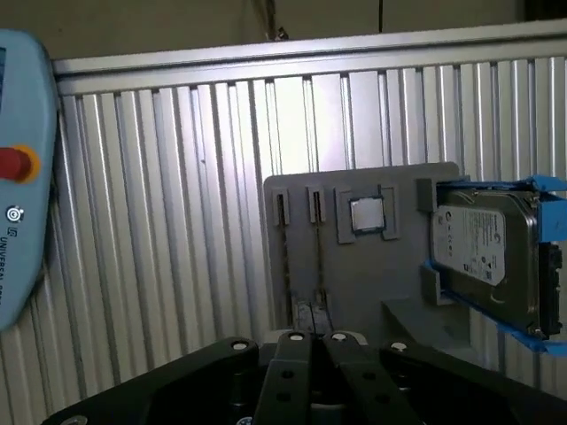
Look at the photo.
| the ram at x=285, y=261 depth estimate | 14.6 in |
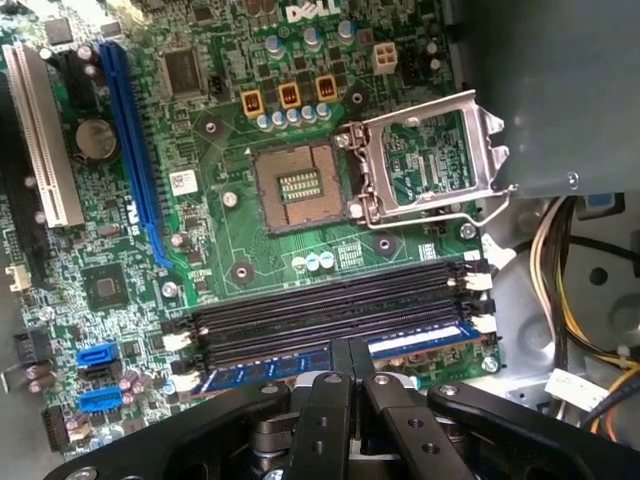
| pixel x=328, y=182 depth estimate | 7.8 in |
